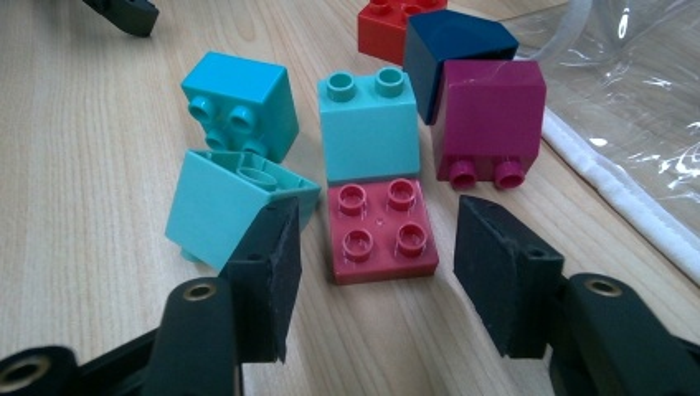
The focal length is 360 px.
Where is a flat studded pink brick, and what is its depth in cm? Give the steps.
Position in the image: (380, 228)
Edges: (330, 235), (430, 225)
Span in the image = √((430 - 330)² + (235 - 225)²) = 100 px
Real span ≈ 3.1 cm
Depth = focal length · real span / span in the image = 360 · 3.1 / 100 = 11.2 cm
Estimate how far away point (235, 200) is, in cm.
9.9
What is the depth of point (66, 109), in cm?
16.1
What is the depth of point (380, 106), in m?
0.115
